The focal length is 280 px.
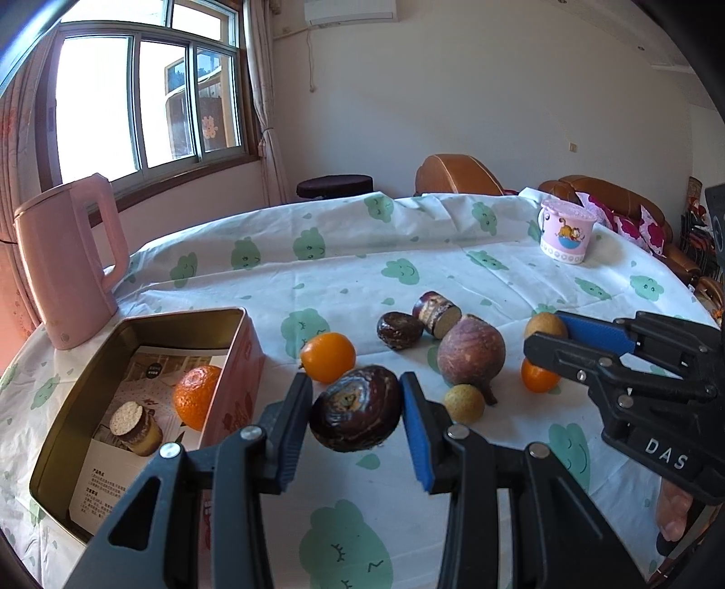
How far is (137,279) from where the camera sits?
0.335 metres

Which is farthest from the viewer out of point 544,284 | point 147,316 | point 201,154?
point 201,154

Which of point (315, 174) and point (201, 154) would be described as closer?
point (201, 154)

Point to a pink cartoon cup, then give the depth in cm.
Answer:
(565,231), 32.3 cm

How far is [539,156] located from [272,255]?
279.7 centimetres

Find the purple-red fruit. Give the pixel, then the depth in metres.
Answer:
[471,350], 0.160 metres

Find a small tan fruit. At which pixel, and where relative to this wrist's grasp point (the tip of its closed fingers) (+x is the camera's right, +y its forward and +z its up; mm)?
(463,403), offset (66, 22, -22)

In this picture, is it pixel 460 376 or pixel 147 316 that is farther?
pixel 147 316

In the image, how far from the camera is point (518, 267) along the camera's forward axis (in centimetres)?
33.3

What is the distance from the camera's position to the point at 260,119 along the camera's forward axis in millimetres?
1759

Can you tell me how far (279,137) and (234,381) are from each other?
8.593ft

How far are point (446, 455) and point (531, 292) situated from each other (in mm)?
279

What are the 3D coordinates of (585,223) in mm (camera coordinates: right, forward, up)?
(351, 297, 132)

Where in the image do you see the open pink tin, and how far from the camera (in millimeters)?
(136, 324), 205 millimeters

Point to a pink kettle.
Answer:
(73, 258)

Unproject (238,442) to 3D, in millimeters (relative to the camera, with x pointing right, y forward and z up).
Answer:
(-35, 72, -40)

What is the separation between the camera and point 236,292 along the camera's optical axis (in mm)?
313

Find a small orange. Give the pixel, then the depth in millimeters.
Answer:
[537,376], 161 millimeters

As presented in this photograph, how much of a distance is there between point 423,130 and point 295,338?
97.06 inches

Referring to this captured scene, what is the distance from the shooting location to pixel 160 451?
61mm

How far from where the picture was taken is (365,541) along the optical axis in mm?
104

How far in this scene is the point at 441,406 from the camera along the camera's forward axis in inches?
3.75

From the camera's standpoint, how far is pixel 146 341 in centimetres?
21.8
